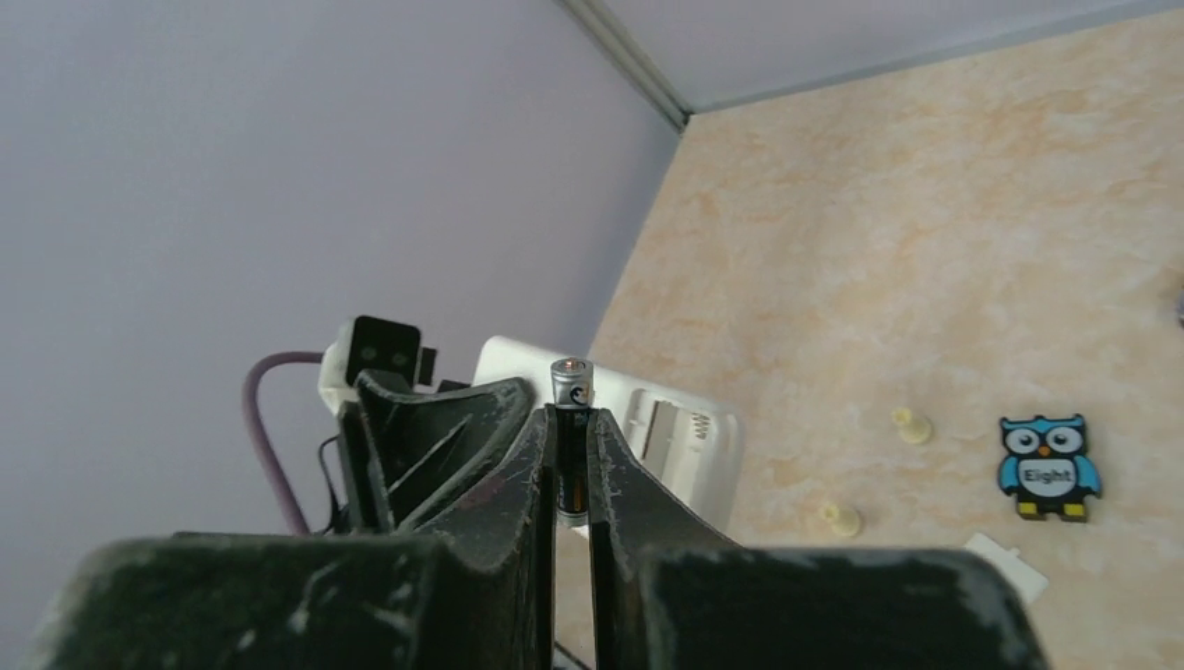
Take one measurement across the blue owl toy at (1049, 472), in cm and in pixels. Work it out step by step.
Actual size ~ 6.2 cm
Edges: (1049, 420), (1049, 512)
Apparent size = 512 - 420 = 92 px
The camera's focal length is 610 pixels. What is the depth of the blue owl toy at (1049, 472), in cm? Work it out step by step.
Distance from the camera = focal length * actual size / apparent size = 610 * 6.2 / 92 = 41.1 cm
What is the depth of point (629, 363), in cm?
74.0
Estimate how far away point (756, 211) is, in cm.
71.1
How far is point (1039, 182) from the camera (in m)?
0.503
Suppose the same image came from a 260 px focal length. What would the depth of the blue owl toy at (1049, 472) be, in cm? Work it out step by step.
Distance from the camera = focal length * actual size / apparent size = 260 * 6.2 / 92 = 17.5 cm
